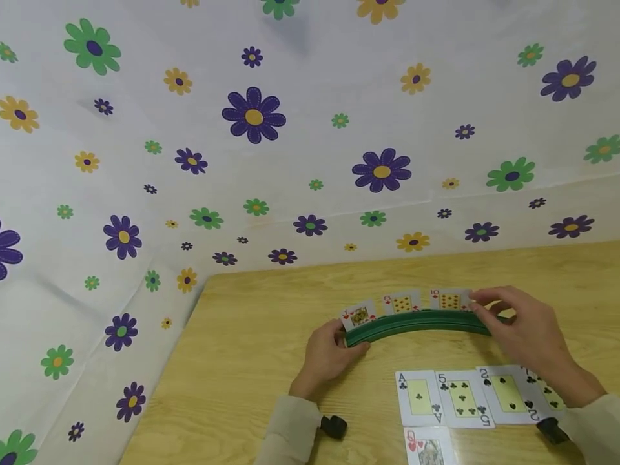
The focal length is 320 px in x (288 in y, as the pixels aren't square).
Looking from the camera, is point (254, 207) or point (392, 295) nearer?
point (392, 295)

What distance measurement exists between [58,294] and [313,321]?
44.5cm

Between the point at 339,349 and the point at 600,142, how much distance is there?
0.537 metres

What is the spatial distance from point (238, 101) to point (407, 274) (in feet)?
1.632

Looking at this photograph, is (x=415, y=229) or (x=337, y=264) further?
(x=337, y=264)

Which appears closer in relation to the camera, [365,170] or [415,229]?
[365,170]

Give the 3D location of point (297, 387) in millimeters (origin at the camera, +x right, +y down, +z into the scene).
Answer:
(-20, 269, 498)

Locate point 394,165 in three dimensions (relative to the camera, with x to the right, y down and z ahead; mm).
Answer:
(142, -126, 536)

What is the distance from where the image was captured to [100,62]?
0.462 metres

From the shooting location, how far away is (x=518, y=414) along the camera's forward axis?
17.49 inches

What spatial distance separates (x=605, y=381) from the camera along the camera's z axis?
426 millimetres

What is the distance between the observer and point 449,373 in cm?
51.1

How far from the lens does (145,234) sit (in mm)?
694

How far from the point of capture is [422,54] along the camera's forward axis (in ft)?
1.376

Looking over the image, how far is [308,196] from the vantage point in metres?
0.612

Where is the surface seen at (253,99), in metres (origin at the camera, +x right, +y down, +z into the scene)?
(-0.083, -0.221, 0.475)

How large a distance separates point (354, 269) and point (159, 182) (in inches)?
18.59

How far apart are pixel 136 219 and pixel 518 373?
0.757 metres

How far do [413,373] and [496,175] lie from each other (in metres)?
0.389

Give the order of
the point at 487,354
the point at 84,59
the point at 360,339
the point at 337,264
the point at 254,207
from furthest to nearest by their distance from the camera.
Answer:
1. the point at 337,264
2. the point at 254,207
3. the point at 360,339
4. the point at 487,354
5. the point at 84,59

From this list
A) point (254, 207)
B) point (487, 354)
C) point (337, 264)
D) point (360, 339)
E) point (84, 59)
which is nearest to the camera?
point (84, 59)

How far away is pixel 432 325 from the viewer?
57.4cm

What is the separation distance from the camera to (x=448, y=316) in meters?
0.575
